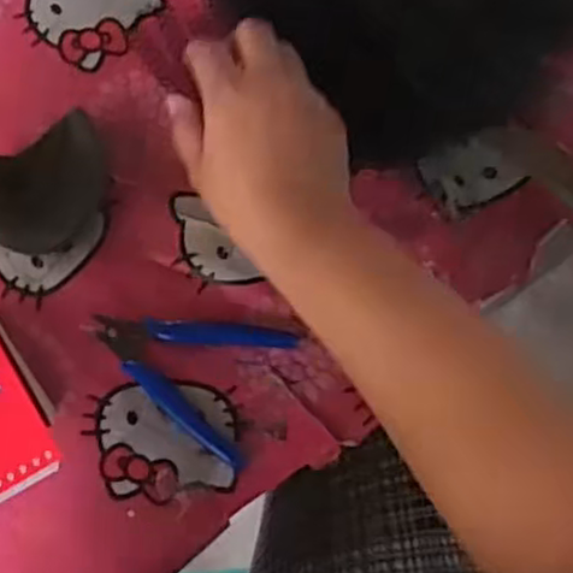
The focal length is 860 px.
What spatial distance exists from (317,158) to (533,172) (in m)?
0.180

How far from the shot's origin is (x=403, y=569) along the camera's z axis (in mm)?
517

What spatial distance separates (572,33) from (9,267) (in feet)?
1.225

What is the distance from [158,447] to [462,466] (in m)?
0.186

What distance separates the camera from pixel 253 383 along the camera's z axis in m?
0.510

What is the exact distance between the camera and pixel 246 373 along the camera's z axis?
1.674 feet

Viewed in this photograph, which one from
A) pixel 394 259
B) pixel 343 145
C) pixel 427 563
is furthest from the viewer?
pixel 427 563

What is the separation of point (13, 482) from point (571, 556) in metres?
0.239

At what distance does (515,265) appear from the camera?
559mm

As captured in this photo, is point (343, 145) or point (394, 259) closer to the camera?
point (394, 259)

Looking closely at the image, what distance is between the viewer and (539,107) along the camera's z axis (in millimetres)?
574

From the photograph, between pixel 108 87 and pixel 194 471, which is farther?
pixel 108 87

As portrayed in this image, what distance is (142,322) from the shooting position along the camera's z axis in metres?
0.513

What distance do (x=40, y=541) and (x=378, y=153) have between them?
0.311m

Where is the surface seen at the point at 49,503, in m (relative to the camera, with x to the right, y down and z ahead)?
(-0.137, 0.126, 0.478)

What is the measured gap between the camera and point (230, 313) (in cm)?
52.2

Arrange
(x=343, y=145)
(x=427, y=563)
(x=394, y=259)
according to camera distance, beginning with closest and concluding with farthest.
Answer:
(x=394, y=259), (x=343, y=145), (x=427, y=563)

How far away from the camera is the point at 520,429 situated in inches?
14.79

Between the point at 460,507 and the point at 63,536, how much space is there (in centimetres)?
22.5

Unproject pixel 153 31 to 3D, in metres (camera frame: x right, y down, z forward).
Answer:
(-0.087, -0.161, 0.564)

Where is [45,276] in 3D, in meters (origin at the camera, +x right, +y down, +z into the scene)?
(-0.147, -0.006, 0.514)

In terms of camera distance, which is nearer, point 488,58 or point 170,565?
point 170,565

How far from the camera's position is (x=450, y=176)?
564 mm
